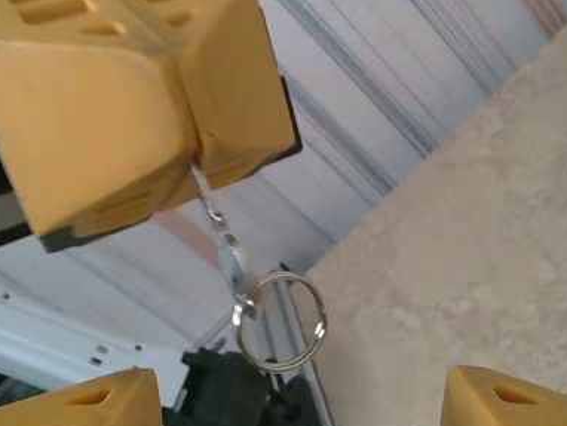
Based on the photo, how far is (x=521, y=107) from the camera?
2.060 feet

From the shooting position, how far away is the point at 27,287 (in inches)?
30.18

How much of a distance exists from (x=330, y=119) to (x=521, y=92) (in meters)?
0.228

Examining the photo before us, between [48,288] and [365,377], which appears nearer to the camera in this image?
[365,377]

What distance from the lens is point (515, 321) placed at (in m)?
0.460

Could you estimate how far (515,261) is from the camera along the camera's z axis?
499 millimetres

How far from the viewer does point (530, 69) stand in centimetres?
66.0

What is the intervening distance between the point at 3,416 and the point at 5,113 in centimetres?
4.4

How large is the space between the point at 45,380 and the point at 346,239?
38.9cm

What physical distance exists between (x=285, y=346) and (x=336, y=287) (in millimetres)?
88

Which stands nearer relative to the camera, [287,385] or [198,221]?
[287,385]

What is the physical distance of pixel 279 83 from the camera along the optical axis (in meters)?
0.105

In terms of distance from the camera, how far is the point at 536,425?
0.073 metres

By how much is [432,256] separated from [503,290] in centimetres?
10.4

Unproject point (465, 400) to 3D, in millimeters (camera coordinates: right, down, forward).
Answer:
(26, 27, 84)

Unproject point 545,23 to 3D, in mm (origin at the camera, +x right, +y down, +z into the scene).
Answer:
(335, -242, 723)

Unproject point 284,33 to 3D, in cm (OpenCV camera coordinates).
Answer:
(0.1, -21.2, 68.1)

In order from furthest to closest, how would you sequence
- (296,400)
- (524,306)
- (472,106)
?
(472,106), (296,400), (524,306)

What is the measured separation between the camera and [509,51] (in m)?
0.731

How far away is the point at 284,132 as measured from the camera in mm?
104

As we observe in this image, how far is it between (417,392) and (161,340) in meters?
0.442

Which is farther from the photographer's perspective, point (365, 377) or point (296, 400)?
point (296, 400)

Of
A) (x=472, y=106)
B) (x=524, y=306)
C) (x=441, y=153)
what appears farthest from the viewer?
(x=472, y=106)
